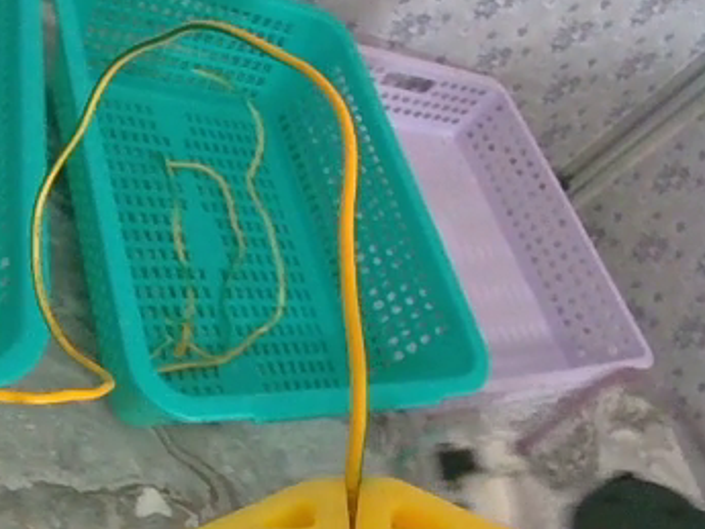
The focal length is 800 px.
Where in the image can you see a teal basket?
(268, 393)

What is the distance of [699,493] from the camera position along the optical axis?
2.651 feet

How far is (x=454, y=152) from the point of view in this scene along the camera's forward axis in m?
0.877

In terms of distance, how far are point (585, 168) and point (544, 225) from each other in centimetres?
26.0

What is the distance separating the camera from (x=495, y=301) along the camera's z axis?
774mm

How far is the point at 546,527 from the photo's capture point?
65.2 cm

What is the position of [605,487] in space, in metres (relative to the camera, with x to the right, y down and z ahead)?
(0.107, 0.094, 0.343)

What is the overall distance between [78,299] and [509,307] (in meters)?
0.427

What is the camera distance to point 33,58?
452 millimetres

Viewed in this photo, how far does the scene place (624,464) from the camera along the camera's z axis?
2.490 feet

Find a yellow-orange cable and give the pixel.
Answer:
(348,266)

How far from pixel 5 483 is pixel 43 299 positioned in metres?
0.119

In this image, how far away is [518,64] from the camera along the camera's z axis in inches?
33.37

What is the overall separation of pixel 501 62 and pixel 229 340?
1.490 ft

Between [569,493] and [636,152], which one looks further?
[636,152]

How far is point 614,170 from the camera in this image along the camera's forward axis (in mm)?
1017

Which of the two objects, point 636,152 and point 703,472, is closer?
point 703,472

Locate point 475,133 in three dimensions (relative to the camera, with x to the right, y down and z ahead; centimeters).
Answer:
(13.3, -14.3, 87.3)

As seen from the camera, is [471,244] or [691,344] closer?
[471,244]
